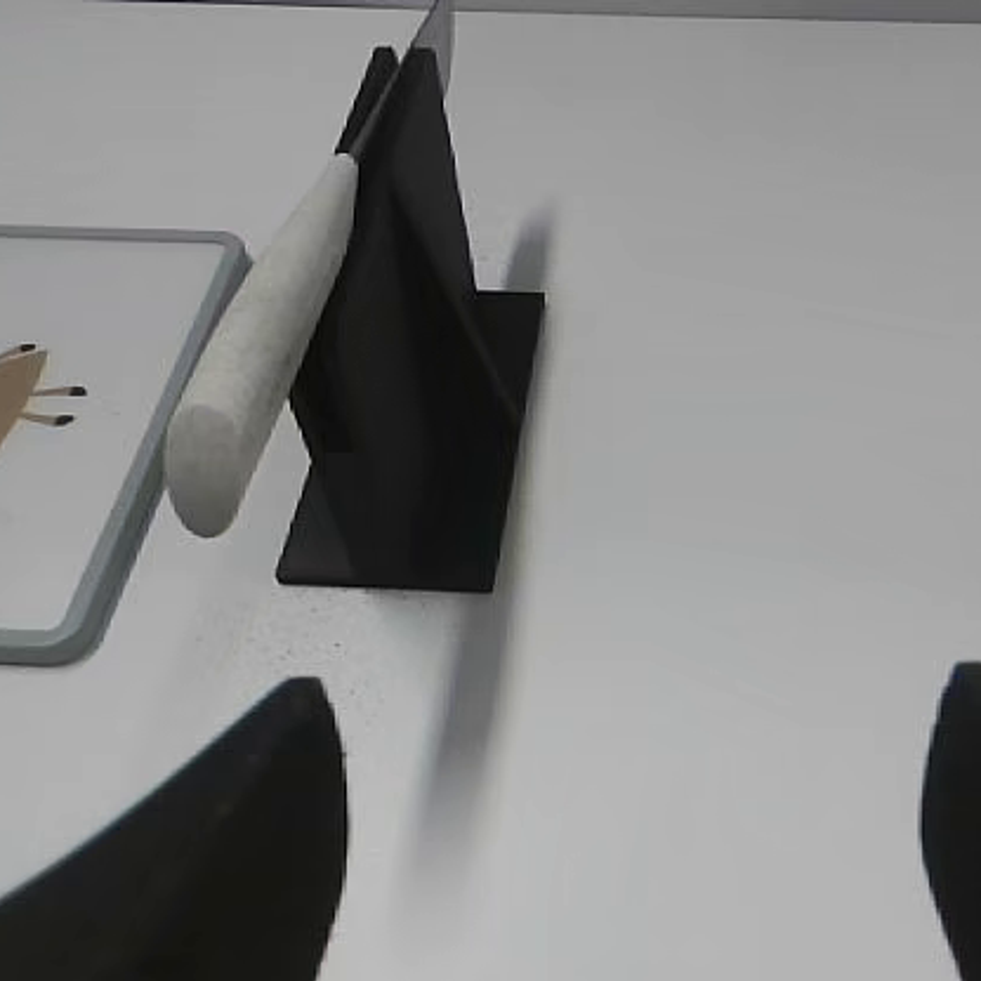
**Question:** How far do I shift left or right to line up with the black knife stand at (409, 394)? Answer in a sentence.
**Answer:** To be in line with the black knife stand, the fingertips should slide 7.7 cm left.

